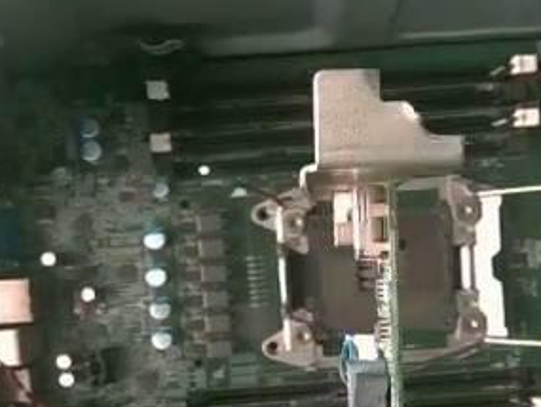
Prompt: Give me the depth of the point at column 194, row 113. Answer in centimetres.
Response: The point at column 194, row 113 sits about 31.5 cm away.

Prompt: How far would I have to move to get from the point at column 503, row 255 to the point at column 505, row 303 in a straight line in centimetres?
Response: Just about 1.9 cm.

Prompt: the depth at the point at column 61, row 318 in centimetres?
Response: It's about 31.7 cm away.

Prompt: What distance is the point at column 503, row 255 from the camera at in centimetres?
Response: It's roughly 30.1 cm from the lens.

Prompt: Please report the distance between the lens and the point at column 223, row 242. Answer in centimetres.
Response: Looks like 31.0 cm.

